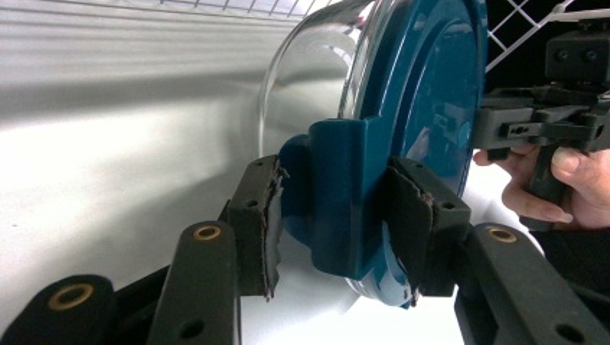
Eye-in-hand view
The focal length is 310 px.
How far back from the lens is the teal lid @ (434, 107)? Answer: approximately 15.1 centimeters
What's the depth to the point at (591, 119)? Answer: approximately 18.0 centimeters
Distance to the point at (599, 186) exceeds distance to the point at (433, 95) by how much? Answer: approximately 6.7 centimeters
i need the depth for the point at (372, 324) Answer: approximately 17.6 centimeters
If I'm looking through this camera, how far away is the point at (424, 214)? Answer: approximately 7.7 centimeters
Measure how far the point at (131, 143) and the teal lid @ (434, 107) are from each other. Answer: approximately 14.2 centimeters
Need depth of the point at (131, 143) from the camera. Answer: approximately 14.0 centimeters
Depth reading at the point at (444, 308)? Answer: approximately 21.7 centimeters
